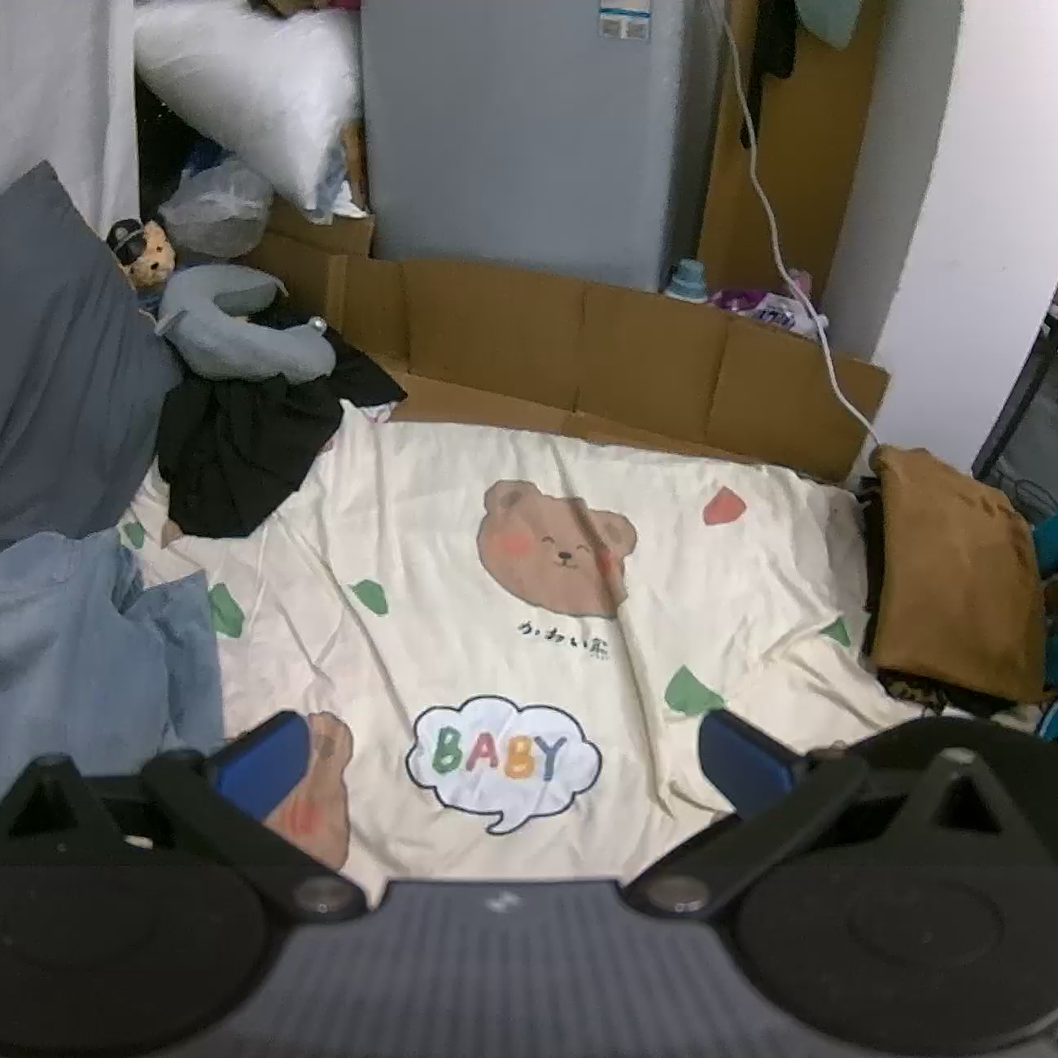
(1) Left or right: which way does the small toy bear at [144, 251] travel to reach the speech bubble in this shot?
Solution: right
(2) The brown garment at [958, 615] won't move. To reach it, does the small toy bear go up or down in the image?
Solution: down
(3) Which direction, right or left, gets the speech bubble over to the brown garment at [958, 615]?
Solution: right
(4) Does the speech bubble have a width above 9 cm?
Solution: yes
